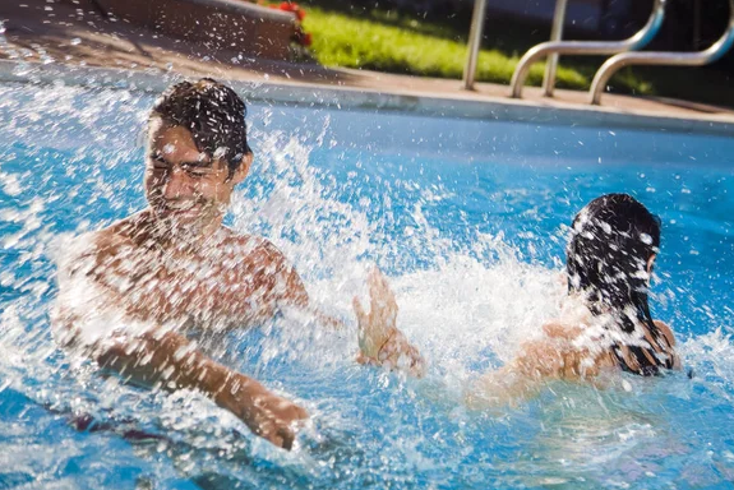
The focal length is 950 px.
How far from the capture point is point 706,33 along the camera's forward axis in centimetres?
1245

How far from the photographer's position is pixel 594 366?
2.95m

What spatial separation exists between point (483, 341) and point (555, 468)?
2.68 feet

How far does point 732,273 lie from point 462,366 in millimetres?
2514

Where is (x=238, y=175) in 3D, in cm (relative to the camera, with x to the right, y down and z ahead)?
(-39, -21, 285)

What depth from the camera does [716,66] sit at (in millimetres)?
12102

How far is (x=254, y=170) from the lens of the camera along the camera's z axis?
541 centimetres

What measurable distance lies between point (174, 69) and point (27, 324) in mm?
3851

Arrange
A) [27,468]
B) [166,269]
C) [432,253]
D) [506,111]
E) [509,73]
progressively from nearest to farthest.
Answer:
[27,468], [166,269], [432,253], [506,111], [509,73]

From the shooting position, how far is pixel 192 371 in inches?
85.4

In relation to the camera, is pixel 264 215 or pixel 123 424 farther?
pixel 264 215

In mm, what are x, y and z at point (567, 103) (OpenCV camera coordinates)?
(1553, -1093, 7348)

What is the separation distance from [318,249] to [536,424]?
179 cm

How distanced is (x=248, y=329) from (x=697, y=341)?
6.52ft

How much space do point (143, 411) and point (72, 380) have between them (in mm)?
269

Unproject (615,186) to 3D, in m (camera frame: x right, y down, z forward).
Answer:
(1.67, -0.39, 6.36)

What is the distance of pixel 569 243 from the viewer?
9.90 feet

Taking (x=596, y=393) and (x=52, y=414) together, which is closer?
(x=52, y=414)

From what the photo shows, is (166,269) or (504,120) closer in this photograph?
(166,269)

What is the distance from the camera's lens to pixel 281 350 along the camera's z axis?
306 centimetres

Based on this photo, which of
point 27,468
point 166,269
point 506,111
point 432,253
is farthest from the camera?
point 506,111

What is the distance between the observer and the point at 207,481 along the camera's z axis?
231cm

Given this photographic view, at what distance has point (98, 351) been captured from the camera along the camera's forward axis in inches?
93.0
